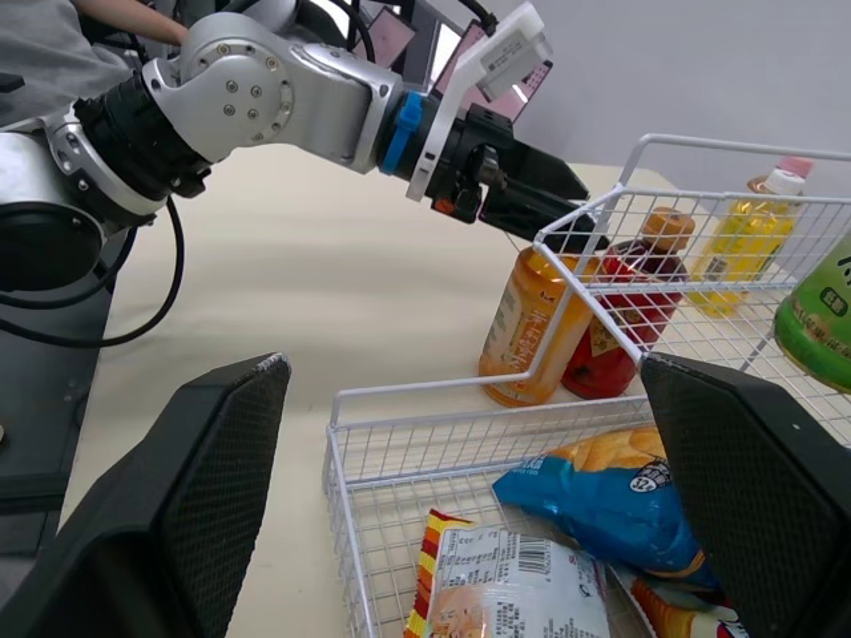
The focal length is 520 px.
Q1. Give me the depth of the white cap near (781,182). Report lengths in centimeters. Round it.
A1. The depth of the white cap near (781,182) is 48 centimeters.

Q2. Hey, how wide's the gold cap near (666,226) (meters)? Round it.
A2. The true width of the gold cap near (666,226) is 0.03 meters.

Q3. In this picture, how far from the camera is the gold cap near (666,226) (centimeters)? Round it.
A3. The camera sees the gold cap near (666,226) at a depth of 35 centimeters.

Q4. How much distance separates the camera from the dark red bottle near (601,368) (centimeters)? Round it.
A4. The z-distance from the camera to the dark red bottle near (601,368) is 39 centimeters.

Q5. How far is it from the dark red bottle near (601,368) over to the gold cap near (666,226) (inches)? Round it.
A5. The dark red bottle near (601,368) and the gold cap near (666,226) are 4 inches apart.

